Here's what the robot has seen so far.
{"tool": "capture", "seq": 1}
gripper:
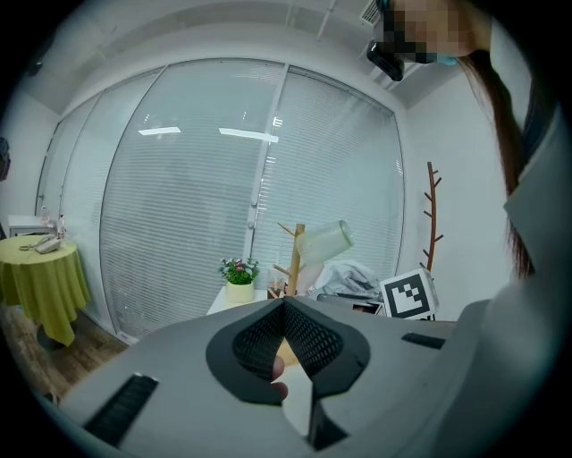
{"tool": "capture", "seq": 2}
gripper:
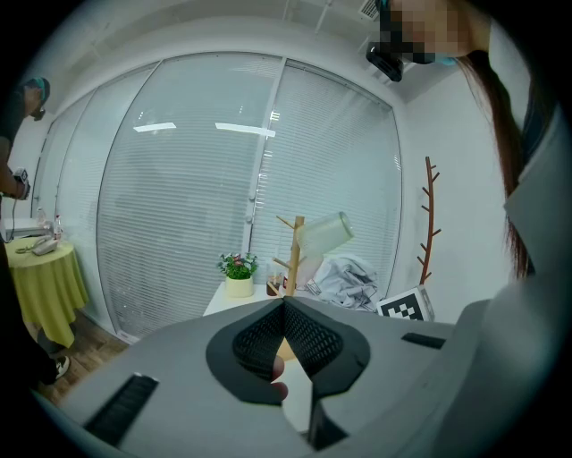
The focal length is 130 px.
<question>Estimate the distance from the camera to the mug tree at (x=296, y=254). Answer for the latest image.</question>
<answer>31.1 centimetres</answer>
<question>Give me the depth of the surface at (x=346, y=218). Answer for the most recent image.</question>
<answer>24.5 centimetres</answer>
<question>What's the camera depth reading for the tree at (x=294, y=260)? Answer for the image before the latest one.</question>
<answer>31.1 centimetres</answer>
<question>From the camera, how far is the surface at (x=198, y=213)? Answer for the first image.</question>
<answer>59.8 centimetres</answer>
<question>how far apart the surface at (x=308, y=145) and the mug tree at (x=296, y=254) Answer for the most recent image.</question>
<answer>67.1 centimetres</answer>
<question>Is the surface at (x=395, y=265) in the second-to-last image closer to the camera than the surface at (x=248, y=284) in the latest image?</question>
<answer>nope</answer>
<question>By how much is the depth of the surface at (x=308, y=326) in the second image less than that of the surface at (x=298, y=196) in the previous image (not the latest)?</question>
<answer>63.8 centimetres</answer>
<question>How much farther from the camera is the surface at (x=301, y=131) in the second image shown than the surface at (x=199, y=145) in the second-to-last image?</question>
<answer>10.0 centimetres</answer>
